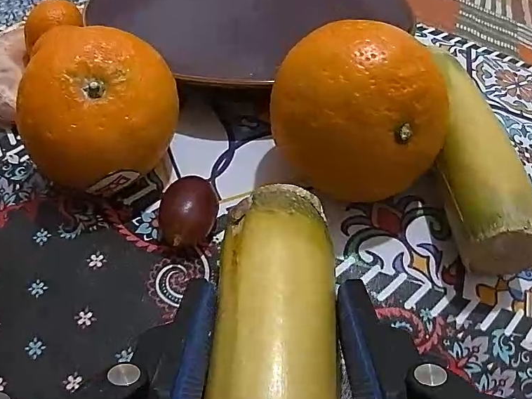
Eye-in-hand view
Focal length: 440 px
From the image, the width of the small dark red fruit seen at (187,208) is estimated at 2.0 cm.
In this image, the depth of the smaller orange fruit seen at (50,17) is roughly 18.3 cm.
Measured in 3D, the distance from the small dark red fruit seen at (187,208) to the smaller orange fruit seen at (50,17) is 12.9 cm.
